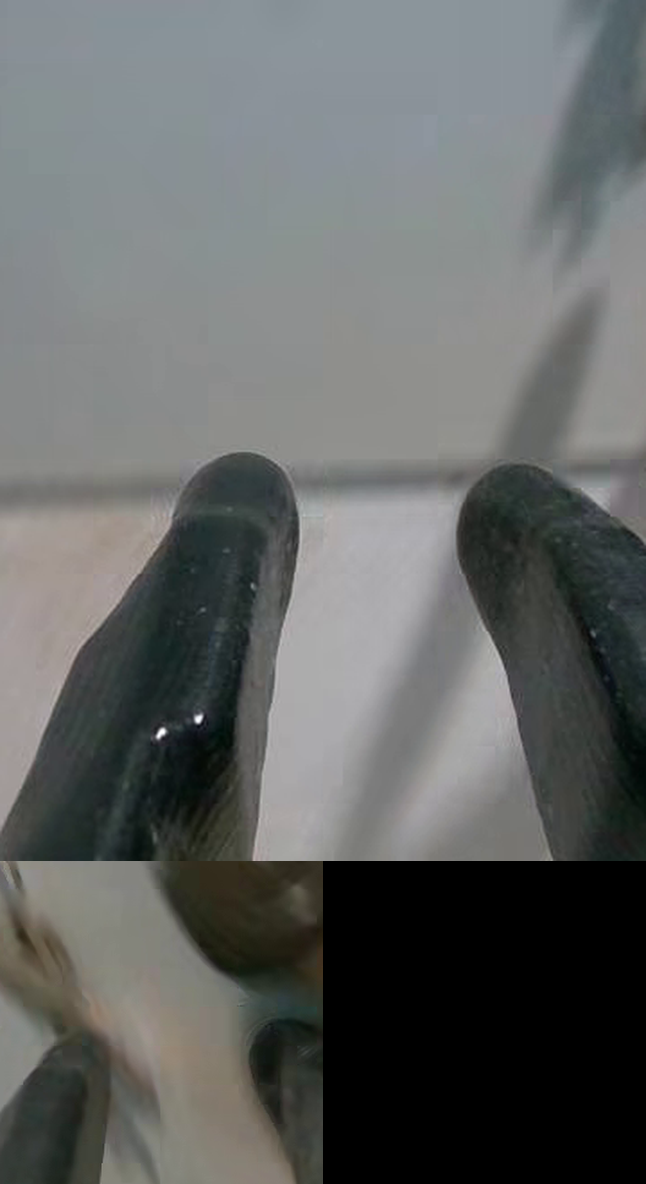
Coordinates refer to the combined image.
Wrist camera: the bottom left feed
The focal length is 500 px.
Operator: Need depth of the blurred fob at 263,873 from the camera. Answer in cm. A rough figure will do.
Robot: 8cm
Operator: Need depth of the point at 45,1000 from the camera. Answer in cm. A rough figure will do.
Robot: 14cm
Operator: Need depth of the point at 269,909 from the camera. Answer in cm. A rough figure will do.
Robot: 8cm
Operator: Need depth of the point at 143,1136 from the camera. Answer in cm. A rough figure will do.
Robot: 14cm
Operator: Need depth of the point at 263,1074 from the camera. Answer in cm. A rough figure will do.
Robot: 10cm
